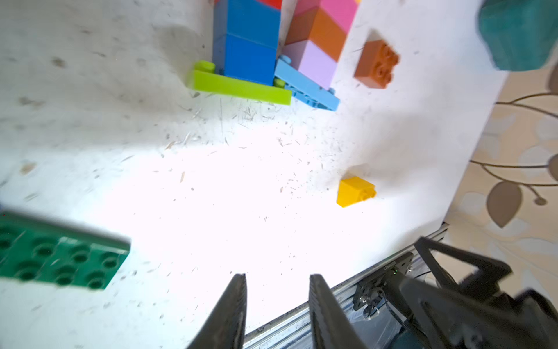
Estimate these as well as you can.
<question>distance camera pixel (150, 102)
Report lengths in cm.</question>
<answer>12.1 centimetres</answer>
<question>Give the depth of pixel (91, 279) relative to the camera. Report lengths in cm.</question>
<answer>12.9 centimetres</answer>
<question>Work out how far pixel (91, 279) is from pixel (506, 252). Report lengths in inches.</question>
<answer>31.2 inches</answer>
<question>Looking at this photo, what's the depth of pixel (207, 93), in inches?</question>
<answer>5.3 inches</answer>
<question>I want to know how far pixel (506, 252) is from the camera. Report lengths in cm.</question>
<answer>48.5 centimetres</answer>
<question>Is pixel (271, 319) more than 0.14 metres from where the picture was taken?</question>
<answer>Yep</answer>
